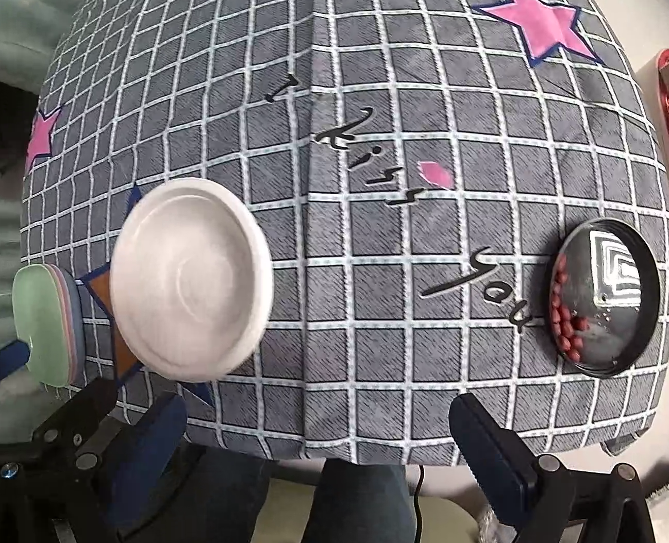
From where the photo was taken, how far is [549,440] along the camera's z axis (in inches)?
6.99

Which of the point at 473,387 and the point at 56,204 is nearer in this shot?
the point at 473,387

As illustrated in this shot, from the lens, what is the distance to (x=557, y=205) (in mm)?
180

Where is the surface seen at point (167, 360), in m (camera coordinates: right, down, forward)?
(-0.111, 0.058, 0.184)

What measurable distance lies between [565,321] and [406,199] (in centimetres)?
13.9

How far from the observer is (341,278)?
0.680 ft

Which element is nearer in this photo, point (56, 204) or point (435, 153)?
point (435, 153)

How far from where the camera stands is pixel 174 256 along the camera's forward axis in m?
0.21

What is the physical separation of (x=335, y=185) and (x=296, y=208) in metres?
0.03

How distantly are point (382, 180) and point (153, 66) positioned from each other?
10.39 inches

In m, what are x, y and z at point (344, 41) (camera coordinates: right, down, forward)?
(0.010, -0.182, 0.203)

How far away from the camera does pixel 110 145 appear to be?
0.25 metres

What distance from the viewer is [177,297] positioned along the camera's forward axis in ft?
0.72

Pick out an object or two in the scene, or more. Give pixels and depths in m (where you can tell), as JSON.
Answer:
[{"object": "black round dish", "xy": [607, 296]}, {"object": "white round bowl", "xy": [191, 281], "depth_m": 0.218}]

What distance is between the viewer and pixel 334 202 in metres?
0.21

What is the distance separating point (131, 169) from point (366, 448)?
309mm

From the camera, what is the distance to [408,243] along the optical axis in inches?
7.86
